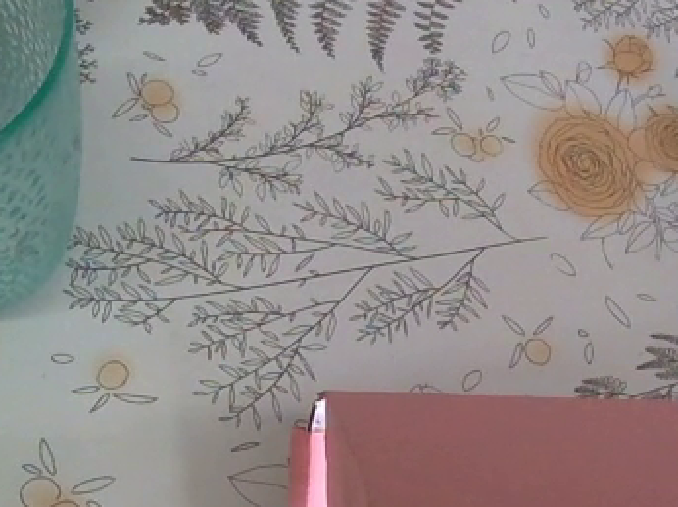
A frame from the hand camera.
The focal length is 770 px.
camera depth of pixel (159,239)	23.6cm
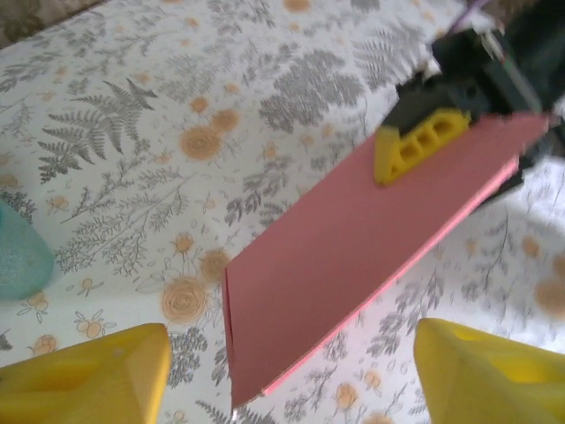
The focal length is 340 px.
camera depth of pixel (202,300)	31.1cm
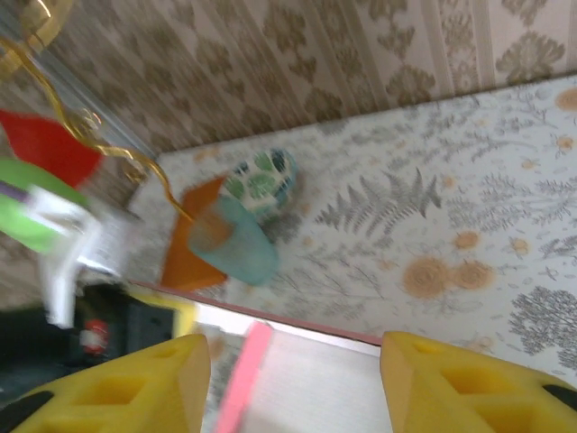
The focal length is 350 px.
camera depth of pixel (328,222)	45.2cm
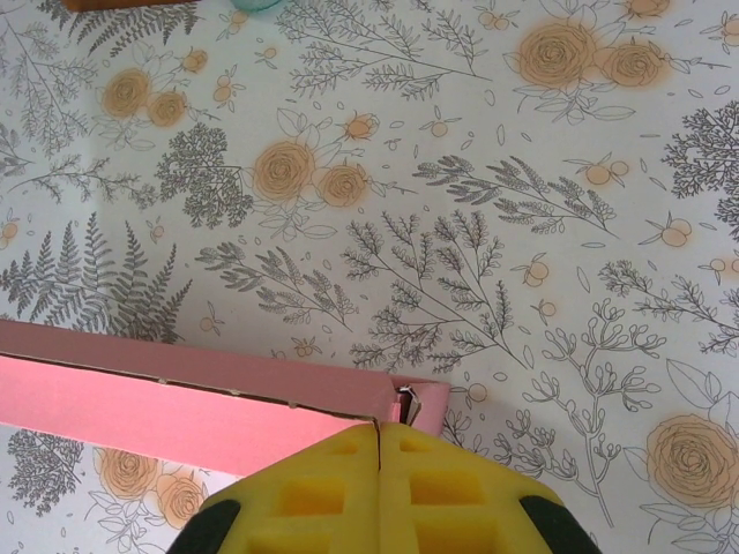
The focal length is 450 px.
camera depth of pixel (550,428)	21.4cm
